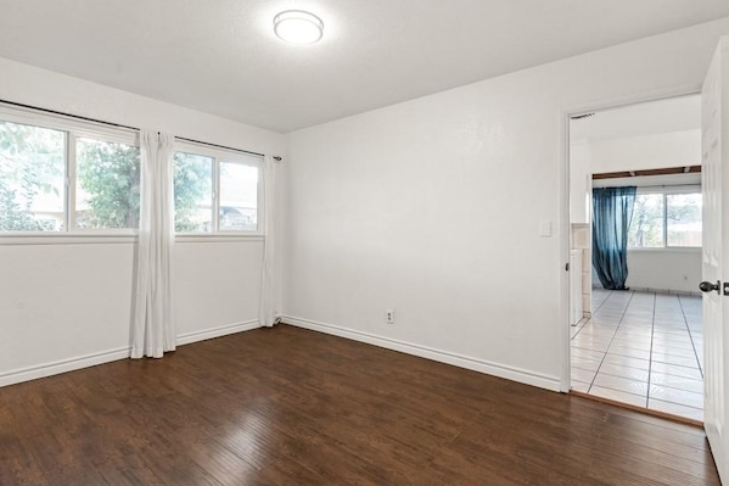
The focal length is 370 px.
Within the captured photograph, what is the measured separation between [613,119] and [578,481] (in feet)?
14.0

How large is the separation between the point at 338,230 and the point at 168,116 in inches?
85.1

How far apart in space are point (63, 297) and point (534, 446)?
3.77m

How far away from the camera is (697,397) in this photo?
2.74m

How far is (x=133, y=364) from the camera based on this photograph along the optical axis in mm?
3323

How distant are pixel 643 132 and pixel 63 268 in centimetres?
698

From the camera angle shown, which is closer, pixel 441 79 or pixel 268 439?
pixel 268 439

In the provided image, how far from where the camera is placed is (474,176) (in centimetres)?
331

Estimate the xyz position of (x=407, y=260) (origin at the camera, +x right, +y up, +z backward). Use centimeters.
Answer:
(43, -17, -377)

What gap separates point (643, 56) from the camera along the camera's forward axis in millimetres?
2554

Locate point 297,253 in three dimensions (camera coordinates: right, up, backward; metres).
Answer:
(-0.89, -0.14, -4.84)

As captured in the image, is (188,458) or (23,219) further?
(23,219)

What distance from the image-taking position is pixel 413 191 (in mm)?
3710

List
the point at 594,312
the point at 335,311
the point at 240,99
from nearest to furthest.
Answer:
the point at 240,99, the point at 335,311, the point at 594,312

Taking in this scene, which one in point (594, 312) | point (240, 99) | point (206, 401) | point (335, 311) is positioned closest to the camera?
point (206, 401)

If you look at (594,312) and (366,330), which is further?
(594,312)

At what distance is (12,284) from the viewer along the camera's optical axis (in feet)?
9.37

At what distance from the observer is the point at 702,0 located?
215 centimetres

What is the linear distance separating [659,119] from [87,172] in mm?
6278

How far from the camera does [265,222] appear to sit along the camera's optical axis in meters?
4.69

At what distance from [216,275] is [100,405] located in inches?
74.6

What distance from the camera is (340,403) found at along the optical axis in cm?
259

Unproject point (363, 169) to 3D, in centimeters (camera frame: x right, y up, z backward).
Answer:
(-2, 82, -413)
